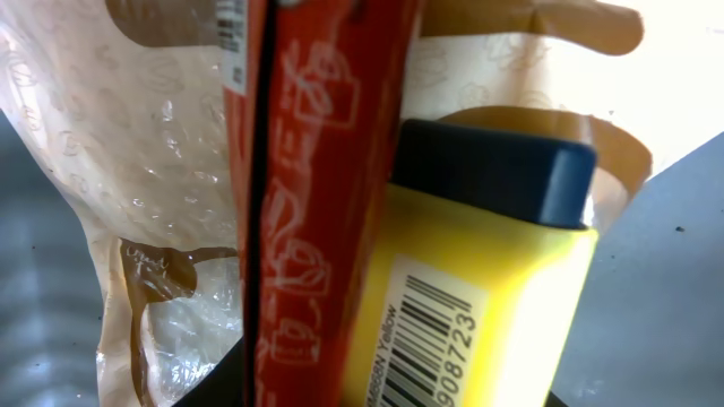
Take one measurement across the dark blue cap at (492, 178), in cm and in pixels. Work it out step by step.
Actual size ≈ 1.1 cm
Edges: (487, 209), (500, 131)
Size in pixels = √((500 - 487)² + (209 - 131)²) = 79 px
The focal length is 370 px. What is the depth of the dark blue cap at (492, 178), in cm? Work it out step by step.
Distance = focal length · actual size / size in pixels = 370 · 1.1 / 79 = 5.2 cm
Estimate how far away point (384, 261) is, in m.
0.059
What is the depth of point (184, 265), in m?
0.096
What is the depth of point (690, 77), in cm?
6.8
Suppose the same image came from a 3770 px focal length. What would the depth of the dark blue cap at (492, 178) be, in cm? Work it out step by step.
Distance = focal length · actual size / size in pixels = 3770 · 1.1 / 79 = 52.5 cm
